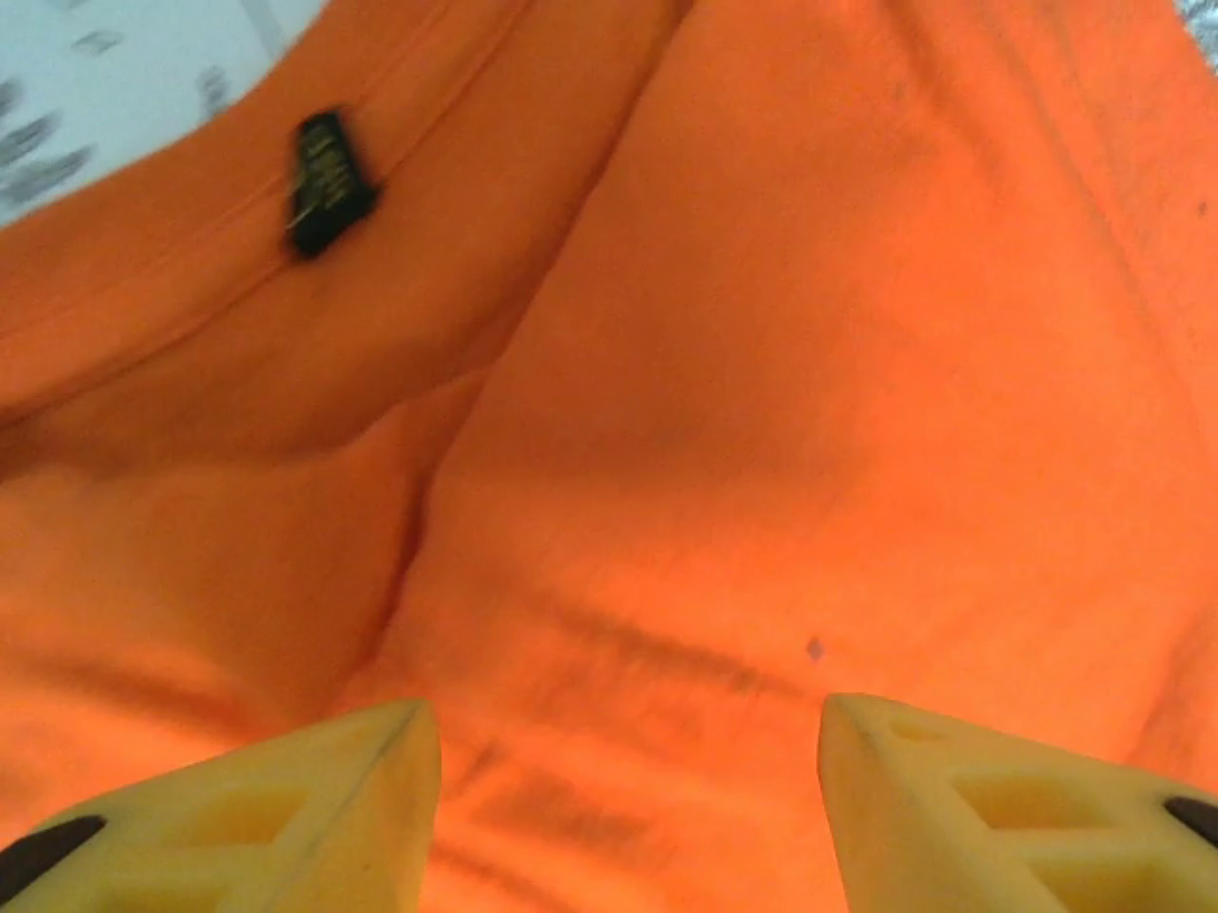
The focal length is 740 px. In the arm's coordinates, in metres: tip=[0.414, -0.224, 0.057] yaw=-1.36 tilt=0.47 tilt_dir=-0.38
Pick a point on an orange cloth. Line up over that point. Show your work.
Orange cloth: pixel (800, 381)
Going straight down, the gripper lands at: (573, 646)
Error right in the image ~ 0.043 m
Error up in the image ~ 0.045 m
Image right, in the arm's axes = (cos(yaw), sin(yaw)) = (cos(-1.36), sin(-1.36)) = (0.209, -0.978)
Image up, in the arm's axes = (-sin(yaw), cos(yaw)) = (0.978, 0.209)
Move = error right * image right + error up * image up = 0.043 * (0.209, -0.978) + 0.045 * (0.978, 0.209) = (0.053, -0.033) m
New position = tip + move = (0.414, -0.224) + (0.053, -0.033) = (0.467, -0.257) m
Distance to move = sqrt(0.053**2 + (-0.033)**2) = 0.062 m
Lined up before moving (within 0.02 m)? 0.062 >= 0.02, so no
